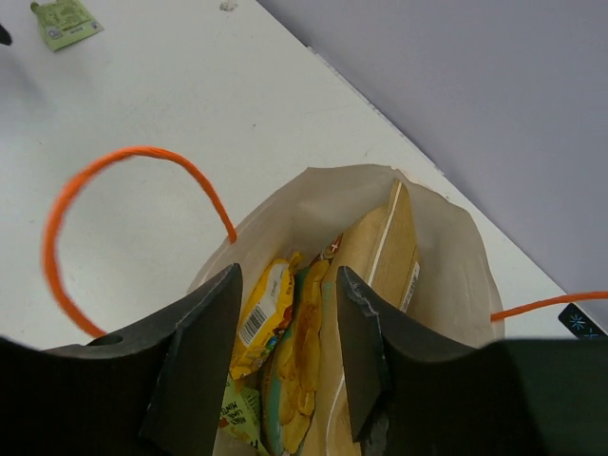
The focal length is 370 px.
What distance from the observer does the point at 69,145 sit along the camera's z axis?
0.539 metres

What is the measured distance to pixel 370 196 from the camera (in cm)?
25.8

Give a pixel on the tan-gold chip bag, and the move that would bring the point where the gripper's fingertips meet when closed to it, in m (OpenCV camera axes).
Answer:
(385, 247), offset (0.058, -0.008, 0.088)

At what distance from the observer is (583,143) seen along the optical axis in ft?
1.232

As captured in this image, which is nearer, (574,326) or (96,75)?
(574,326)

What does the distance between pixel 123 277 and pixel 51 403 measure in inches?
18.57

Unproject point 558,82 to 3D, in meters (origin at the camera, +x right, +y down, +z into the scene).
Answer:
(0.249, -0.149, 0.361)

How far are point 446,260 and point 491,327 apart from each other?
0.059 m

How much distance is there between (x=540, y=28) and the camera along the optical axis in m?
0.346

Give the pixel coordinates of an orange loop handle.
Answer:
(57, 218)

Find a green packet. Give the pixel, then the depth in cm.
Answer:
[237,408], 32.4 cm

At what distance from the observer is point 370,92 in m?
0.595

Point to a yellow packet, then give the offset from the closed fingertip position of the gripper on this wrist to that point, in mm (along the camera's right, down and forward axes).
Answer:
(266, 309), offset (-26, 47, 166)

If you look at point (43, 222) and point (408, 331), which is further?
point (43, 222)

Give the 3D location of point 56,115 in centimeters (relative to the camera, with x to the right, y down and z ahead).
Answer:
(-37.6, -17.9, 55.8)

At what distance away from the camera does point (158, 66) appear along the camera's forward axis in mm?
605

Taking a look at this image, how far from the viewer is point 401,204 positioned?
0.251 m

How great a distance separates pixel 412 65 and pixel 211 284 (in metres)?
0.477

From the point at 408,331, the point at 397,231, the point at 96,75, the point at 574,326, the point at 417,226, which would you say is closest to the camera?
the point at 408,331

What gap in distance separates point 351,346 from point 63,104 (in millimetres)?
643

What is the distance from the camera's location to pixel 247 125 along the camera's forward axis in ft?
1.866
